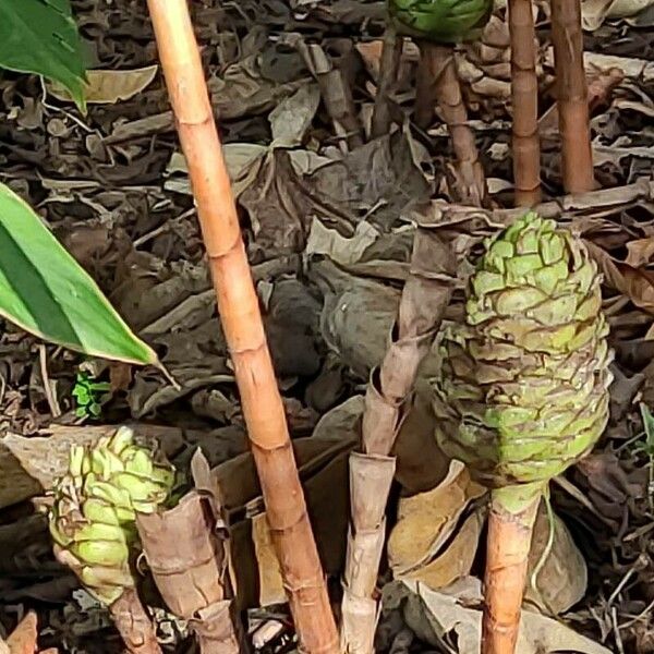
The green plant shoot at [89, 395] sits 128.8cm from the camera.
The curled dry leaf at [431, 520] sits 108.6cm from the camera.
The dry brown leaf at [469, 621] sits 107.4cm from the camera.
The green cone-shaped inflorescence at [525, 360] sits 84.0cm from the camera.
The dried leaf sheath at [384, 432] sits 88.9cm from the camera.
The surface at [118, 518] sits 89.3cm from the camera.
